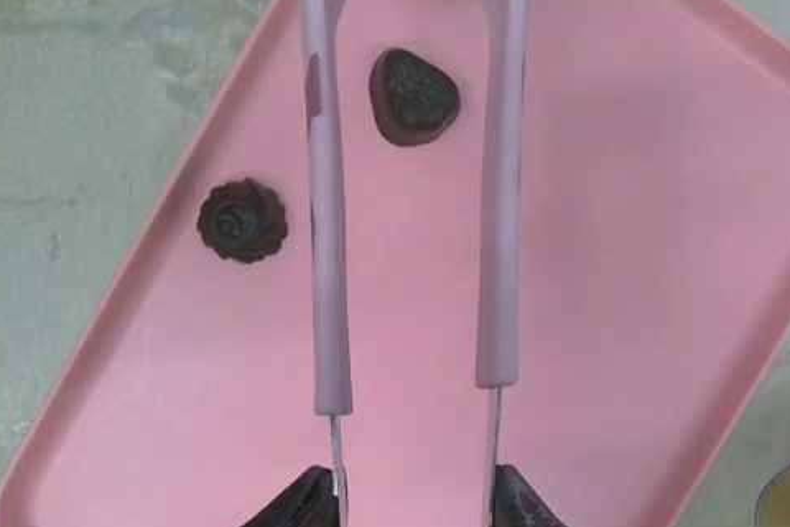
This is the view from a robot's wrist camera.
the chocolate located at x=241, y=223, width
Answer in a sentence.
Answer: The width of the chocolate located at x=241, y=223 is 1.1 inches.
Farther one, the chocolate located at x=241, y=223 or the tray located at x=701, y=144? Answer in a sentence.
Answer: Measured from the camera, the farther of the chocolate located at x=241, y=223 and the tray located at x=701, y=144 is the tray.
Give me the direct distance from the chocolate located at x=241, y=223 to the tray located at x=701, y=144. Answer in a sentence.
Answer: The distance of the chocolate located at x=241, y=223 from the tray located at x=701, y=144 is about 6.8 inches.
